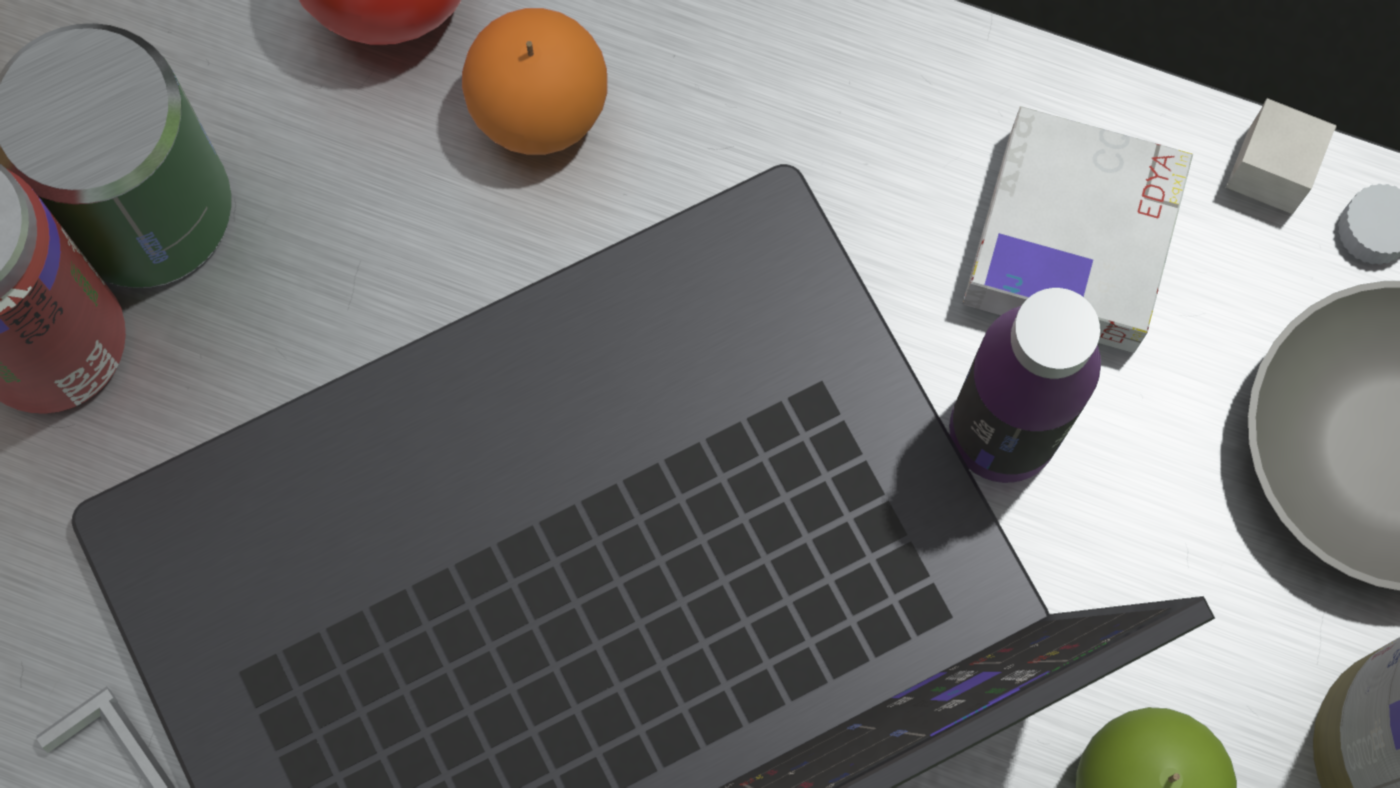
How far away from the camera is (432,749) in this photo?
2.969ft

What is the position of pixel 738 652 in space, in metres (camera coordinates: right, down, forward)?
(0.015, 0.103, 0.915)

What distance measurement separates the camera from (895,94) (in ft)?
3.261

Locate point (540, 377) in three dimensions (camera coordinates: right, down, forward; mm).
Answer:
(-66, -7, 946)

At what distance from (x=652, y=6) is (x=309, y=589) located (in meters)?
0.295

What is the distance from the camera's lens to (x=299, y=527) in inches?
36.56

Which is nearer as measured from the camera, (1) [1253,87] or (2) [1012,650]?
(2) [1012,650]

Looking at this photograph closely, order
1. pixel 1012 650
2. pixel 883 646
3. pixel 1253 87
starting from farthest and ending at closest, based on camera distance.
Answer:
1. pixel 1253 87
2. pixel 883 646
3. pixel 1012 650

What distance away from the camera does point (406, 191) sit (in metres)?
0.980

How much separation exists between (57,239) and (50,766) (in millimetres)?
215

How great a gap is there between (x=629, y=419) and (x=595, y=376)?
0.023 meters

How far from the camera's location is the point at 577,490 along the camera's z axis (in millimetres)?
933

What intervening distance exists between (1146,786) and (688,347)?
25.6 centimetres

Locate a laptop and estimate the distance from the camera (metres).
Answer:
(601, 546), 0.927 metres

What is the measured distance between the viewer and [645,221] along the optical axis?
977 millimetres

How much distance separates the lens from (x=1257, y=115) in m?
0.974

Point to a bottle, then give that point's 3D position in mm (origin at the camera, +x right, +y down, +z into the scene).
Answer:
(1027, 386), at (120, -3, 838)

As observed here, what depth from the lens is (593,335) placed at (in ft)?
3.121

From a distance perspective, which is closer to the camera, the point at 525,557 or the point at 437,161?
the point at 525,557
